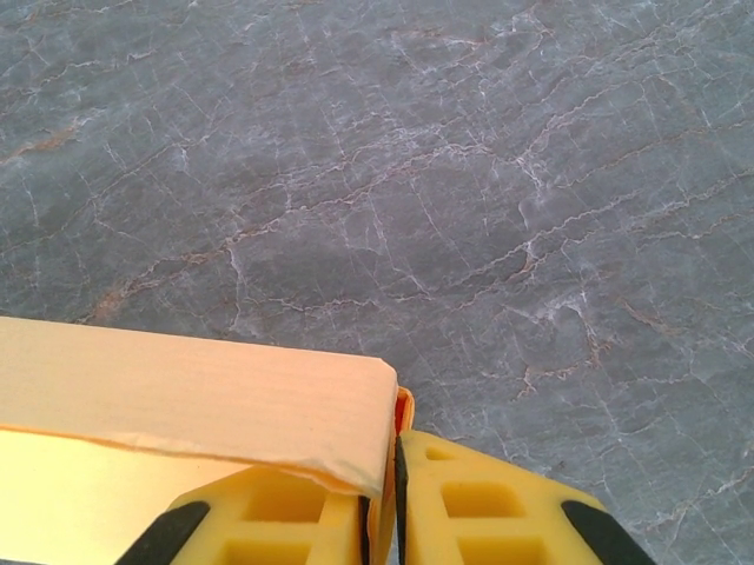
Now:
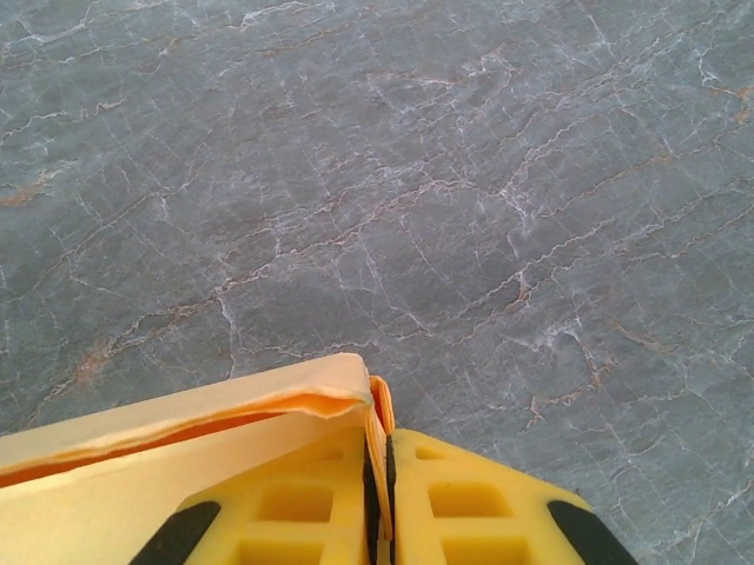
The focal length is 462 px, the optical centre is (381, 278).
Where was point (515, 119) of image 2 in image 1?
[541, 84]
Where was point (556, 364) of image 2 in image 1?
[555, 337]
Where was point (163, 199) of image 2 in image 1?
[183, 150]
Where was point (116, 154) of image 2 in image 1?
[142, 104]
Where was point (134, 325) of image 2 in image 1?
[150, 269]
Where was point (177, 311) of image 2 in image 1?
[189, 258]
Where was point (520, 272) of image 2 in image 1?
[528, 242]
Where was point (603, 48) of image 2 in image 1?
[648, 10]
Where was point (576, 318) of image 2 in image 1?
[582, 293]
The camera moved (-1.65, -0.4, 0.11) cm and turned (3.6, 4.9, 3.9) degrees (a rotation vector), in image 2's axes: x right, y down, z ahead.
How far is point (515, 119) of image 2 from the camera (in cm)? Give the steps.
Same point in image 1: (541, 84)
Lens distortion: small
With the camera's turn undone = (541, 84) rotated by (-3.6, -4.9, -3.9) degrees = (483, 113)
Parallax in x = 483 - 515 = -32 px
Pixels from centre = 483 - 381 = 102 px
Depth = (focal length × move right - pixels from centre × move ahead) / parallax = (462 × (-1.65) - 102 × 0.11) / (-32) = (-762.3 - 11.22) / (-32) = -773.52 / (-32) = 24.2 cm
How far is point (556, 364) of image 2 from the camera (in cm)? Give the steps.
Same point in image 1: (555, 337)
Lens distortion: small
With the camera's turn undone = (555, 337) rotated by (-3.6, -4.9, -3.9) degrees = (517, 354)
Parallax in x = 517 - 556 = -39 px
Pixels from centre = 517 - 381 = 136 px
Depth = (focal length × move right - pixels from centre × move ahead) / parallax = (462 × (-1.65) - 136 × 0.11) / (-39) = (-762.3 - 14.96) / (-39) = -777.26 / (-39) = 19.9 cm
